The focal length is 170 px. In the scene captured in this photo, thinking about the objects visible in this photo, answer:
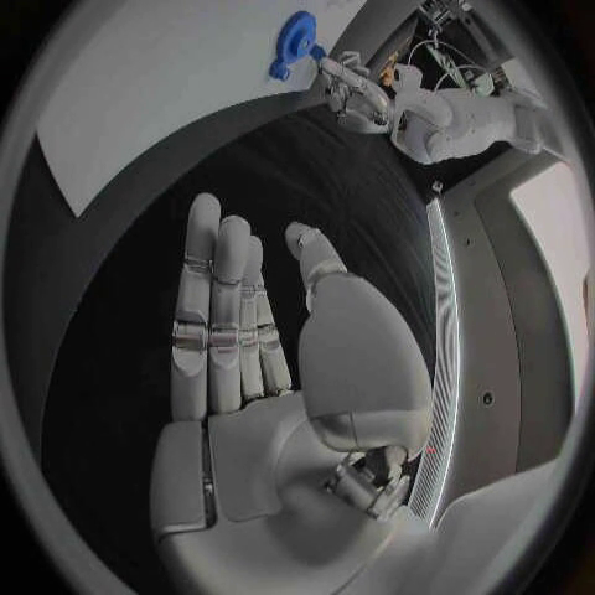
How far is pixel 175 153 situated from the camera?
0.420 feet

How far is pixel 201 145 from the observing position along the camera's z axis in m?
0.155
